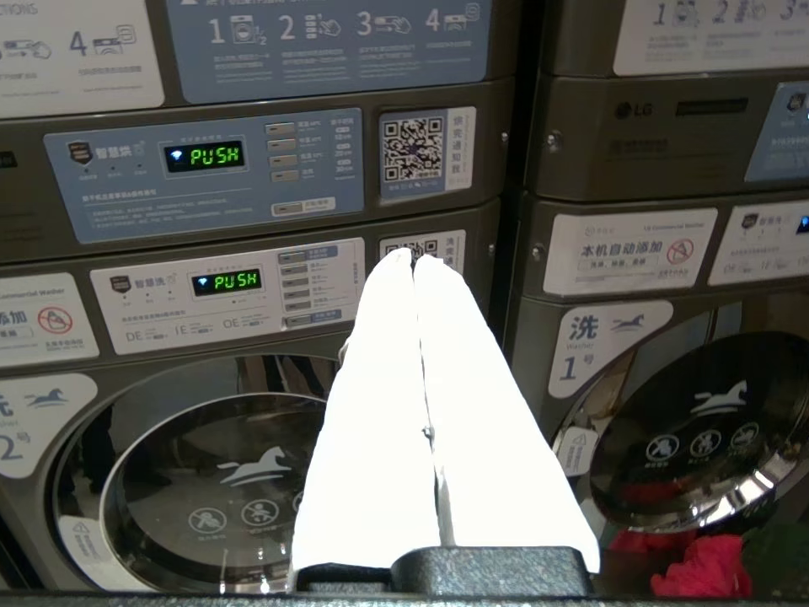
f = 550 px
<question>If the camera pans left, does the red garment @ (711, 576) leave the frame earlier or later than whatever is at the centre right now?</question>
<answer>Earlier</answer>
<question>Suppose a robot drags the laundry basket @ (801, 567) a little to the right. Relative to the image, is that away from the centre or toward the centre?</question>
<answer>Away from the centre</answer>
